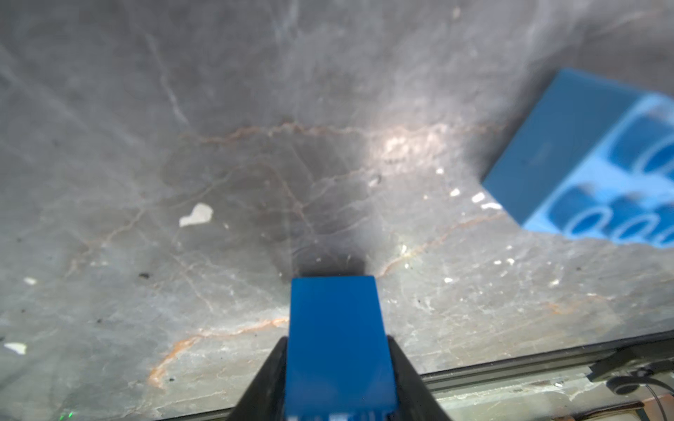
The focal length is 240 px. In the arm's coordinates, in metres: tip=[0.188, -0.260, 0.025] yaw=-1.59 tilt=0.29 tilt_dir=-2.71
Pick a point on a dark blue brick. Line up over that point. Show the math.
Dark blue brick: pixel (334, 309)
Where the gripper would land: (329, 303)
Gap right in the picture ≈ 0.001 m
Gap up in the picture ≈ 0.024 m (measured in the arm's xy plane; from this camera angle, the point appears below the landing spot)
Picture right, in the arm's axes = (cos(yaw), sin(yaw)) = (cos(-1.59), sin(-1.59)) = (-0.019, -1.000)
Picture up, in the arm's axes = (-sin(yaw), cos(yaw)) = (1.000, -0.019)
Move = gap right · picture right + gap up · picture up = 0.001 · (-0.019, -1.000) + 0.024 · (1.000, -0.019) = (0.024, -0.001) m
Target = tip + move = (0.188, -0.260) + (0.024, -0.001) = (0.212, -0.261) m
Distance to move = √(0.024² + (-0.001)²) = 0.024 m
Lined up before the move (within 0.02 m)? 0.024 ≥ 0.02, so no
